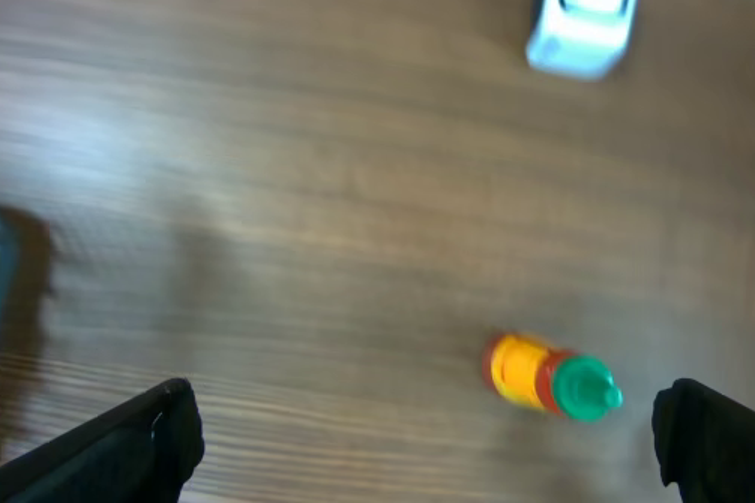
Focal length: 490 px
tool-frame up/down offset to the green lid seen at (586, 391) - Down by 15.2 cm
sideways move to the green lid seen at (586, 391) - Right by 9.5 cm
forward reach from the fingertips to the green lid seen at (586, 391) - 16.1 cm
